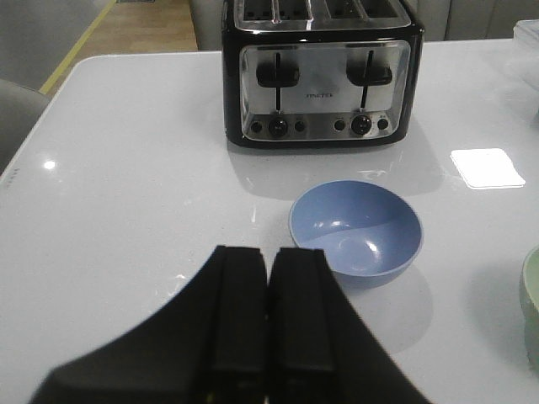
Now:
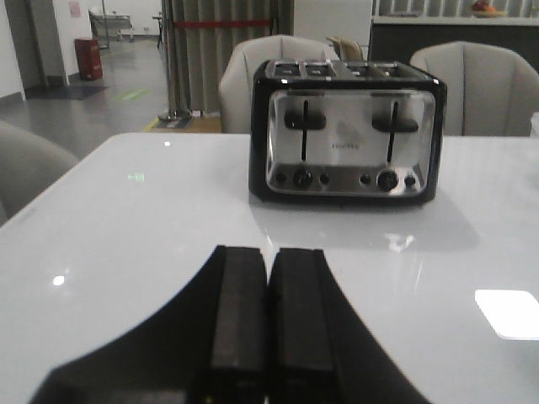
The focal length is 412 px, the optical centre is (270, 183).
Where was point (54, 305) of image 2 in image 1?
[59, 283]
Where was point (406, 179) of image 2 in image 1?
[379, 122]
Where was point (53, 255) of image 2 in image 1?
[47, 226]
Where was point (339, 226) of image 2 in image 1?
[314, 174]
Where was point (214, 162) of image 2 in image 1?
[189, 94]
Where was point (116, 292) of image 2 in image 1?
[113, 265]
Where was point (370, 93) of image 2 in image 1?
[344, 45]
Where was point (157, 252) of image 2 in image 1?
[145, 216]
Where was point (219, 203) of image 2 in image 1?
[198, 151]
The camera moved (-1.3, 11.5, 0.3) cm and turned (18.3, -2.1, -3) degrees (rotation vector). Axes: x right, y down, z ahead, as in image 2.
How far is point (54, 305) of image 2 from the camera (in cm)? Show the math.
In image 1: (59, 283)
Lens distortion: small
Corrected for the turn = (59, 283) rotated by (-18.3, 2.1, 3) degrees = (41, 423)
Parallax in y = 423 − 305 = 118 px
Pixels from centre = 423 − 183 = 240 px
Depth = (focal length × move down − pixels from centre × move ahead) / parallax = (412 × 11.5 − 240 × 0.3) / 118 = (4738 − 72) / 118 = 4666 / 118 = 39.5 cm
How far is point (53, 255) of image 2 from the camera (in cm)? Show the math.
In image 1: (47, 226)
Lens distortion: small
Corrected for the turn = (47, 226) rotated by (-18.3, 2.1, 3) degrees = (43, 353)
Parallax in y = 353 − 255 = 98 px
Pixels from centre = 353 − 183 = 170 px
Depth = (focal length × move down − pixels from centre × move ahead) / parallax = (412 × 11.5 − 170 × 0.3) / 98 = (4738 − 51) / 98 = 4687 / 98 = 47.8 cm
